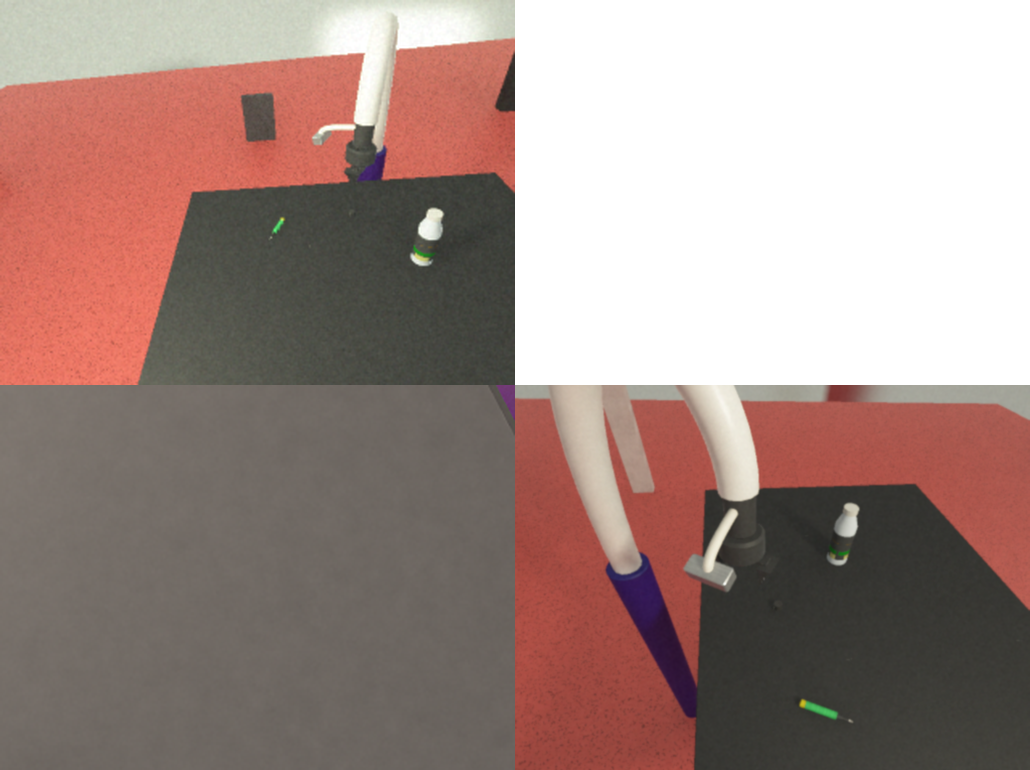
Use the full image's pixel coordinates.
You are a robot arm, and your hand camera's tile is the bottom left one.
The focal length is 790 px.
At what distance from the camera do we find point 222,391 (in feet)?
0.578

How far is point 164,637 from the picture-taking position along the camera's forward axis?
19.2 cm

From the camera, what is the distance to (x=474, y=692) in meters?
0.198

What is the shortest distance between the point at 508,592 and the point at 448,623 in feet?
0.051

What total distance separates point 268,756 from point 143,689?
3.7 cm

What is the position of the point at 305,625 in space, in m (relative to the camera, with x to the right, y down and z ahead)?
(0.012, 0.012, 0.192)

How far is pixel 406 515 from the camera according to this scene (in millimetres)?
185

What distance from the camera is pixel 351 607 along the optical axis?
191 mm

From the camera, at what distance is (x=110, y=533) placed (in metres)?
0.184

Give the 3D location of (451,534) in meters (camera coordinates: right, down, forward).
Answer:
(0.045, -0.010, 0.186)

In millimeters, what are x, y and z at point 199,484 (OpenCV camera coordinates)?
(-13, -21, 182)

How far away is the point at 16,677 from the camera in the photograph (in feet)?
0.634

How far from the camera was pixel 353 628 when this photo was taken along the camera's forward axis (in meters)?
0.192

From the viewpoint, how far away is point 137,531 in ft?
0.604
